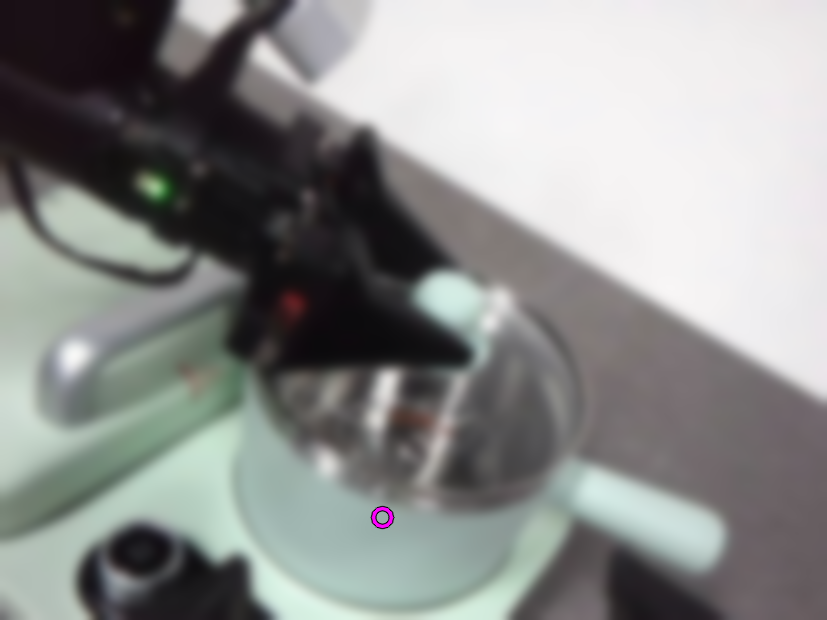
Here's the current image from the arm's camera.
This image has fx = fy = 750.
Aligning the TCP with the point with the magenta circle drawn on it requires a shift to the left.
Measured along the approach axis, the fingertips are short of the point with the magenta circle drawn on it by 15.8 centimeters.
